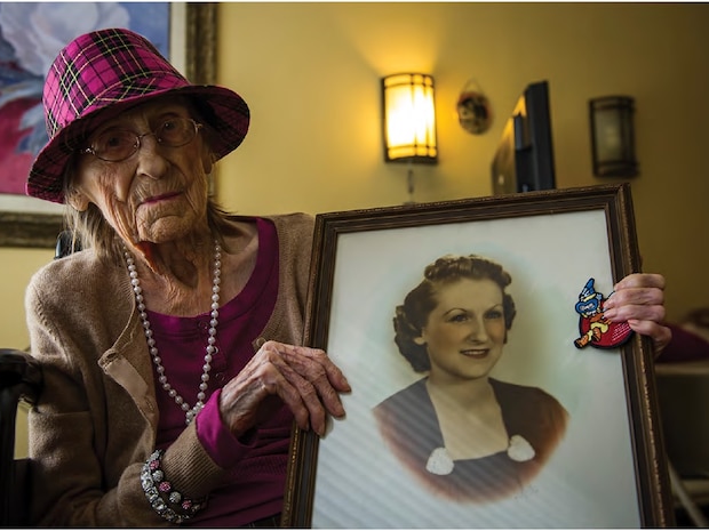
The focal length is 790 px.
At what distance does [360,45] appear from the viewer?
3297 mm

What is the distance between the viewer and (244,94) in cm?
311

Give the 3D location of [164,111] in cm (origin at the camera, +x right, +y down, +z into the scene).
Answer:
(-29, -24, 122)

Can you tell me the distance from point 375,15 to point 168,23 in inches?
34.5

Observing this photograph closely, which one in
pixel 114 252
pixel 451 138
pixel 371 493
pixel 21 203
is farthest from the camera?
pixel 451 138

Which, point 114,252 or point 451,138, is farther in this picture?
point 451,138

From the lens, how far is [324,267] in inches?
41.5

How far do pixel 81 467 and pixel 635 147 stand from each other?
312cm

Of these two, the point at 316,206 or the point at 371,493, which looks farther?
the point at 316,206

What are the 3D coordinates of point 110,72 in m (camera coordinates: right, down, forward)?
(-0.36, -0.29, 1.18)

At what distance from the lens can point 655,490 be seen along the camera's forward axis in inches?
31.5

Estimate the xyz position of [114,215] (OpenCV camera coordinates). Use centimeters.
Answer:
(-37, -8, 122)

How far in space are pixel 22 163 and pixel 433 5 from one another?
180 centimetres

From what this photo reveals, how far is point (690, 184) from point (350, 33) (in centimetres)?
174

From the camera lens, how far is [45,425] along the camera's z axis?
45.5 inches

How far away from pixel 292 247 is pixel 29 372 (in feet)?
1.50

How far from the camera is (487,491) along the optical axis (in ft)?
2.75

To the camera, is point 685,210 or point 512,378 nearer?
point 512,378

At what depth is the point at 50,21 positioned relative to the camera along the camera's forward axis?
9.37 ft

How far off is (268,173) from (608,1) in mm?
1815

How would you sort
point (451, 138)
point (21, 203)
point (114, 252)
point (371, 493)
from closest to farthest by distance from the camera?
point (371, 493) < point (114, 252) < point (21, 203) < point (451, 138)

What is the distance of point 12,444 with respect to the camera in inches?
40.6

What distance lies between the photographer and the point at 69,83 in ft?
3.95
